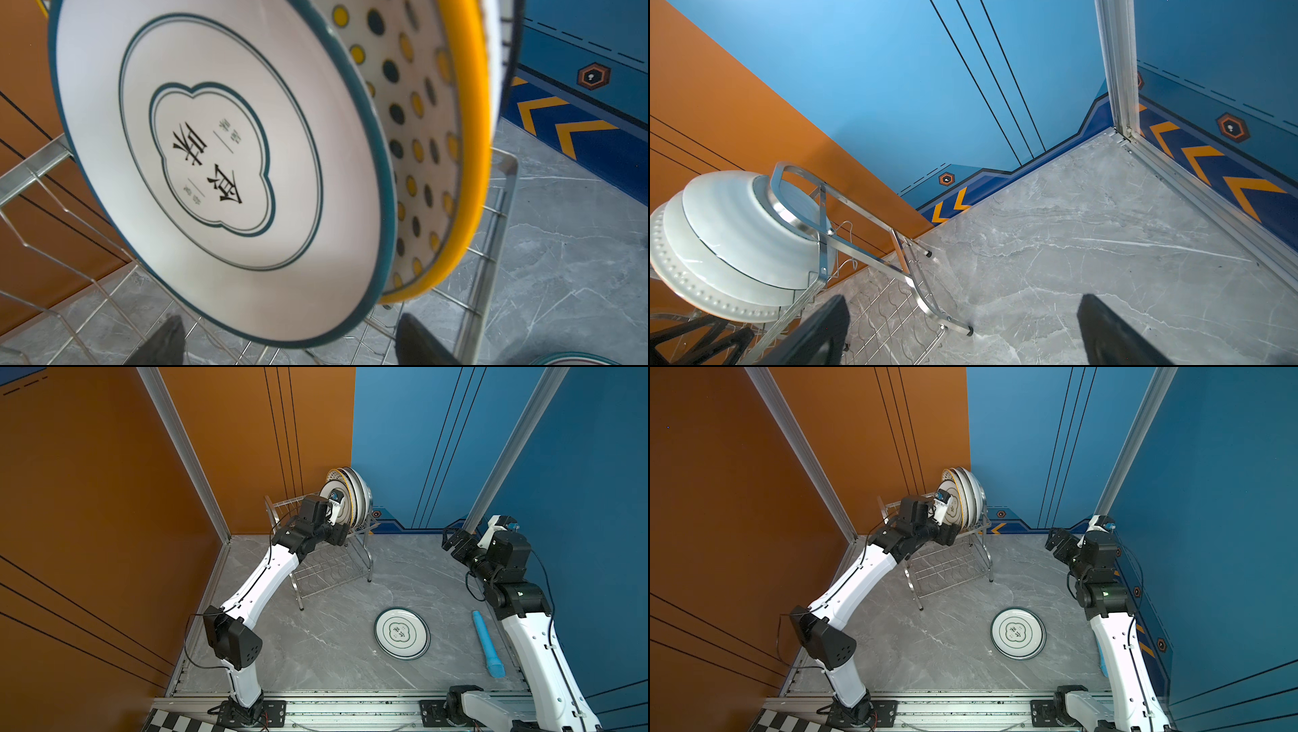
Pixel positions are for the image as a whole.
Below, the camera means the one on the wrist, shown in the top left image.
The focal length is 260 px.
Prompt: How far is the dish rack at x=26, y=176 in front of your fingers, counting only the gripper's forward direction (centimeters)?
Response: About 9.5 centimeters.

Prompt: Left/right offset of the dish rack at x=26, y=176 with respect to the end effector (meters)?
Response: 0.171 meters left, more or less.

